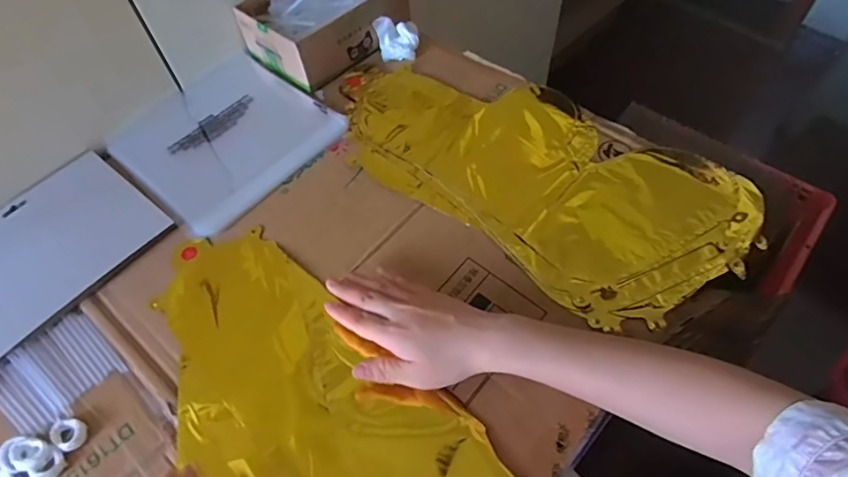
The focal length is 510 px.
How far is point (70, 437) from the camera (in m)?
0.409
